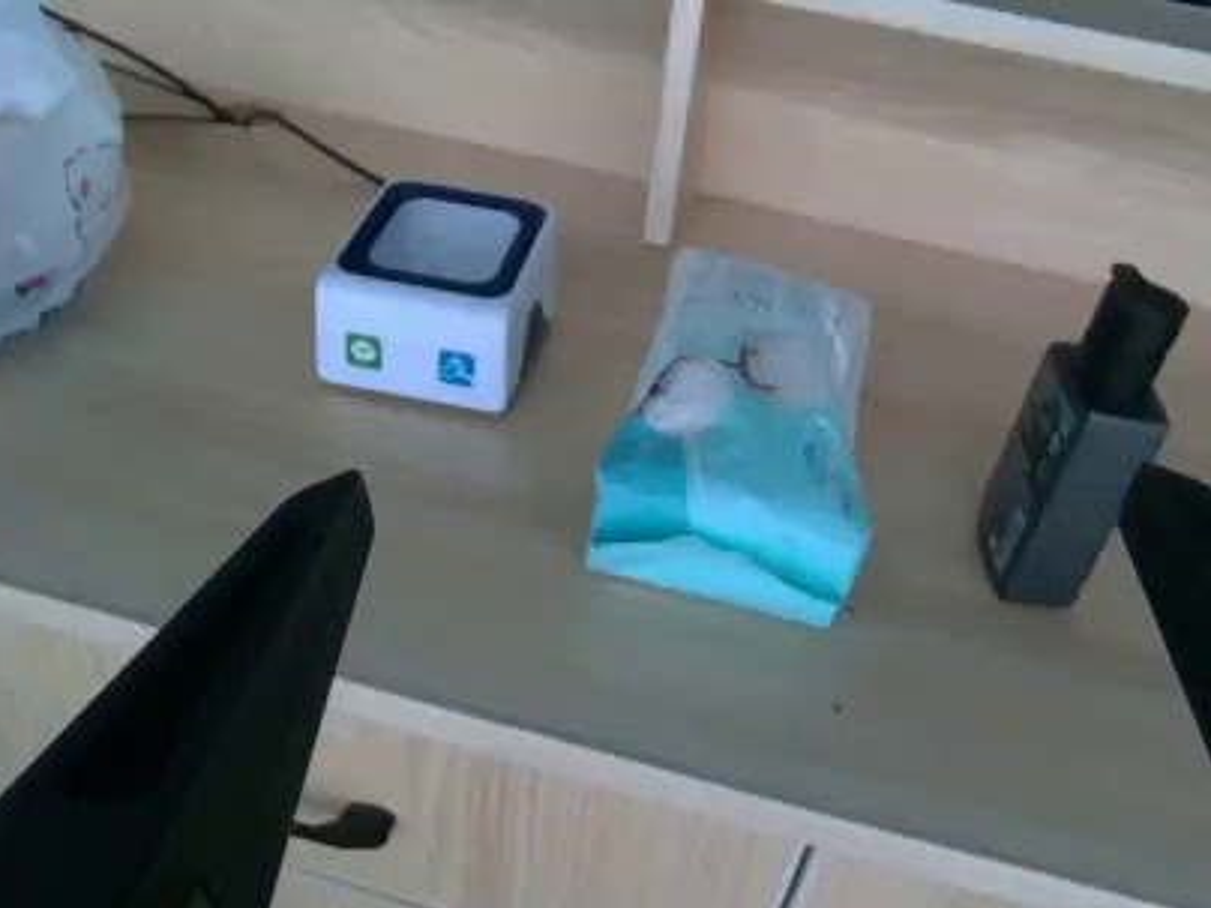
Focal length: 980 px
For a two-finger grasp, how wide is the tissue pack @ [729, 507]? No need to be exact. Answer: about 4 inches
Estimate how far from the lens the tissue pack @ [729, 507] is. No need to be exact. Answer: about 15 inches
